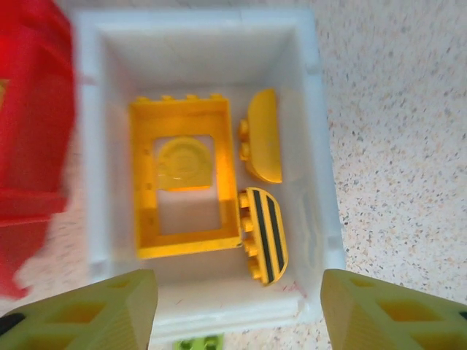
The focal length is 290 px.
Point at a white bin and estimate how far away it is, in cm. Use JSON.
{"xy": [151, 54], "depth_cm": 16.0}
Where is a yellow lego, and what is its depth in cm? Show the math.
Position in the image: (258, 130)
Endpoints: (255, 95), (262, 179)
Size in the image = sqrt((262 - 255)^2 + (179 - 95)^2) = 84 px
Actual size ≈ 5.6 cm
Depth = focal length * actual size / size in the image = 290 * 5.6 / 84 = 19.3 cm
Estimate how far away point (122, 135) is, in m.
0.160
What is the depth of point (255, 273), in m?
0.183
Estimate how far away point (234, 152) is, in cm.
21.4
